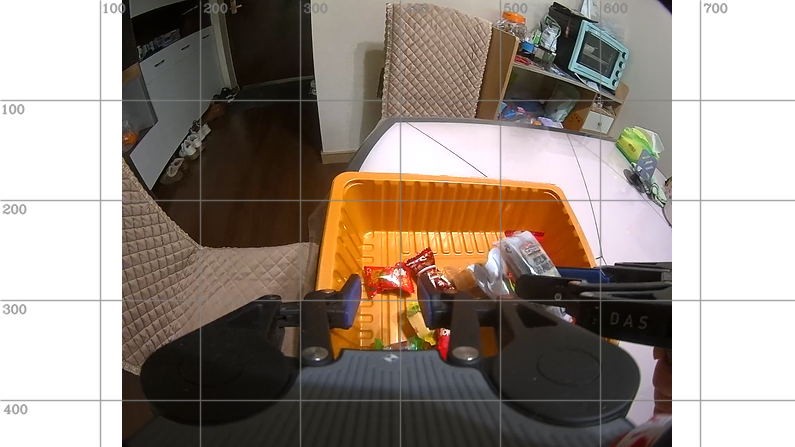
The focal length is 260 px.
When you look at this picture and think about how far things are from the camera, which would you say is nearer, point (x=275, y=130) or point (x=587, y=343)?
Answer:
point (x=587, y=343)
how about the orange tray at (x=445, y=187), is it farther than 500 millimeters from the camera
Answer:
no
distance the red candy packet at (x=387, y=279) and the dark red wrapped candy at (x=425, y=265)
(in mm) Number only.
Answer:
41
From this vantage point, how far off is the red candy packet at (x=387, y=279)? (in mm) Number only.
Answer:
241
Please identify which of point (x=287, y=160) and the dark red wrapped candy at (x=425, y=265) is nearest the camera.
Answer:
dark red wrapped candy at (x=425, y=265)
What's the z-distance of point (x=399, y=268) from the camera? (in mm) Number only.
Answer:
252
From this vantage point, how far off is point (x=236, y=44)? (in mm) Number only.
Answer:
1887
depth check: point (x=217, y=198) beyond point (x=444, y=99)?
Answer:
yes
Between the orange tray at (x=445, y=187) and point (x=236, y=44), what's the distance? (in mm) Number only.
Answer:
2959
